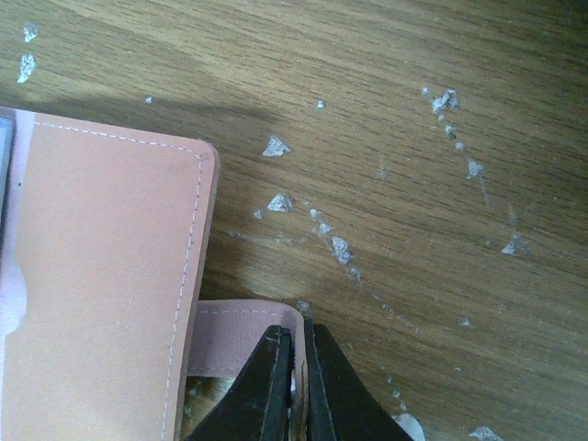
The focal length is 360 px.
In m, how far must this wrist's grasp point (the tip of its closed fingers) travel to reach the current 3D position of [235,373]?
0.019

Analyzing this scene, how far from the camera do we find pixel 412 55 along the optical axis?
0.090m

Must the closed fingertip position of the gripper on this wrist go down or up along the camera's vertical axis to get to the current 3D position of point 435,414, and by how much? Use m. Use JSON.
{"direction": "down", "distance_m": 0.017}

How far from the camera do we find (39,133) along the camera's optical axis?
0.103 metres

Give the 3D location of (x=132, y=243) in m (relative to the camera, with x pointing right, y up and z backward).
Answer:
(-0.041, -0.005, -0.091)

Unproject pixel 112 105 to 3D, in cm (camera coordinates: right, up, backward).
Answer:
(-5.5, 3.5, -10.6)

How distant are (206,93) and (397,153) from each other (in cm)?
5.5

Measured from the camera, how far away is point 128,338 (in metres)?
0.091

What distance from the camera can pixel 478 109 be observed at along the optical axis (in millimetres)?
88

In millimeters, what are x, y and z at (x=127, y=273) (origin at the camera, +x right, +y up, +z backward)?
(-43, -13, -91)

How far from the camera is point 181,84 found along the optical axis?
0.335ft

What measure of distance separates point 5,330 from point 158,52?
91 mm

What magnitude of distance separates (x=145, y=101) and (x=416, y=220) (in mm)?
83

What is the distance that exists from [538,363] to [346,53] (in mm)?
92

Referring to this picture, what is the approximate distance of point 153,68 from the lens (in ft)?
0.339

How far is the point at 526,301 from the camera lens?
0.088 m

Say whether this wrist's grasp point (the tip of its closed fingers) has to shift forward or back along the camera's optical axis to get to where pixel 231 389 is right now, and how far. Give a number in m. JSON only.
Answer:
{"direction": "back", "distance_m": 0.033}

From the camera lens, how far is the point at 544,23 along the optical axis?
0.085m

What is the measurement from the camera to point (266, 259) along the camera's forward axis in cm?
9.9

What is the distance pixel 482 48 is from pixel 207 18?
0.073m

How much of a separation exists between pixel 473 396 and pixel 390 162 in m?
0.063

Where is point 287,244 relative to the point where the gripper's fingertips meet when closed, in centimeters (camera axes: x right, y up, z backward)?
(-0.3, 2.7, -0.2)
